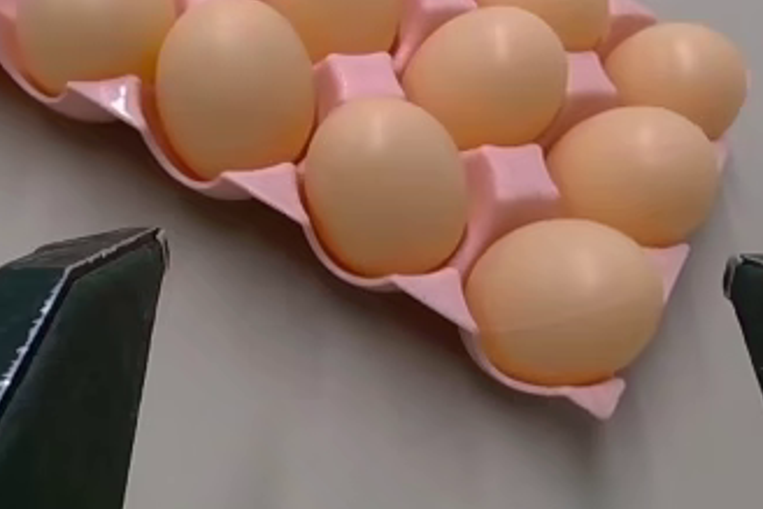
estimated width of the tan egg at <566, 296> = 46 mm
